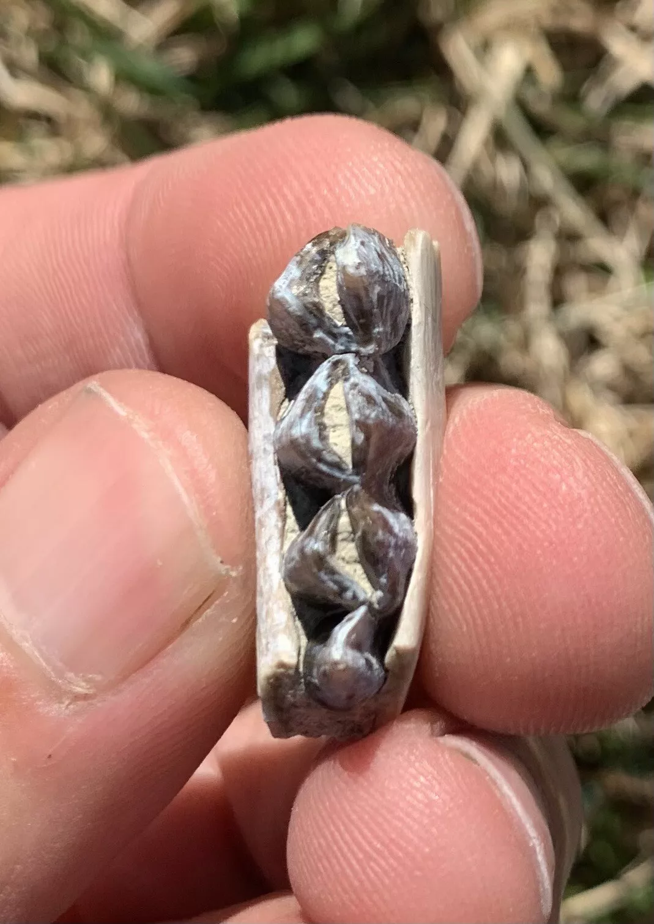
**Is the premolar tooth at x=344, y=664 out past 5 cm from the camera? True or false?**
true

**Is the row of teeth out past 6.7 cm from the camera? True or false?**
true

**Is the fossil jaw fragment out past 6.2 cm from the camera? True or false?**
true

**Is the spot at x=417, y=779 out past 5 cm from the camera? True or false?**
true

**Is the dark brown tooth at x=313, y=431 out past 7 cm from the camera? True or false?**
true

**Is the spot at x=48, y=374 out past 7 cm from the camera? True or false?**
true

